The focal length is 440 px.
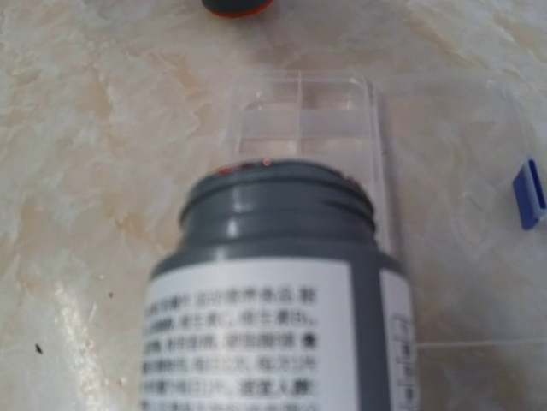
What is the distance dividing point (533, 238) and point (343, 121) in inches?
4.13

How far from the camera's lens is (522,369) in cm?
14.7

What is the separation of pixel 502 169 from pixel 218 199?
0.536 feet

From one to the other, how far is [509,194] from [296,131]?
10.6 cm

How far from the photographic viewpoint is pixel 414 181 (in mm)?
192

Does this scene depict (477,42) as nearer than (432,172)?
No

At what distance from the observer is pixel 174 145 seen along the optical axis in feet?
0.715

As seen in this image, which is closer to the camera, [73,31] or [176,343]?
[176,343]

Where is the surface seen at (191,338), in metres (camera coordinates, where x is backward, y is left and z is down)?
(-0.063, 0.012, 0.020)

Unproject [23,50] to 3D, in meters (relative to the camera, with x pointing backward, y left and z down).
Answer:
(-0.282, 0.178, -0.113)

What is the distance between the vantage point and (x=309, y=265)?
6.3 centimetres

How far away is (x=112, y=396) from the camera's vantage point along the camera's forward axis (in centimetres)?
15.9

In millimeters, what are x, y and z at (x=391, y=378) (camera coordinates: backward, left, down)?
(-61, -18, 26)

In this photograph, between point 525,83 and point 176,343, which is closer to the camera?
point 176,343

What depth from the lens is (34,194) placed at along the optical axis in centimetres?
21.3

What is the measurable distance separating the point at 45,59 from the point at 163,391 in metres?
0.279

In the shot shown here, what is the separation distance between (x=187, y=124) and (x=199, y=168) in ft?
0.098

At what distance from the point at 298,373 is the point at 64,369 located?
149 millimetres

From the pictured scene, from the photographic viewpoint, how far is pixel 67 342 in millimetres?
172

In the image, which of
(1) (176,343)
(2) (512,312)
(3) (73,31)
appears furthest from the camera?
(3) (73,31)

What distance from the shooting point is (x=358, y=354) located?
0.196 feet

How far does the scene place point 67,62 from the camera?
10.43 inches

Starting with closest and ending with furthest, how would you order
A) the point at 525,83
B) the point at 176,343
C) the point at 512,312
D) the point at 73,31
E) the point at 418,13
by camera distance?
the point at 176,343 → the point at 512,312 → the point at 525,83 → the point at 418,13 → the point at 73,31
